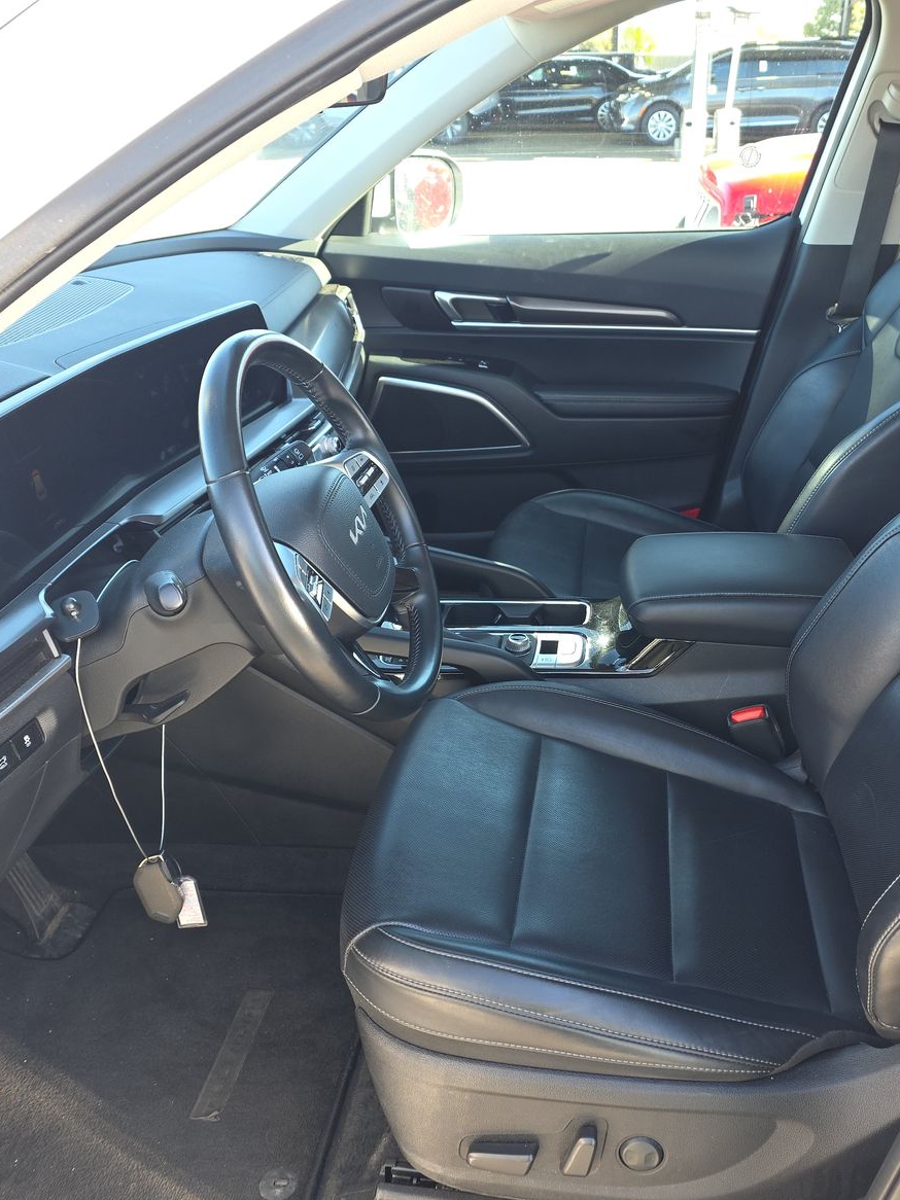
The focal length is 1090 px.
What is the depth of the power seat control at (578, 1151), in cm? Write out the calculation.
Edges: (589, 1124), (574, 1177)
Physical size ≈ 4.9 cm
Apparent size = sqrt((589 - 574)^2 + (1177 - 1124)^2) = 55 px
Distance from the camera = focal length * physical size / apparent size = 1090 * 4.9 / 55 = 97.1 cm
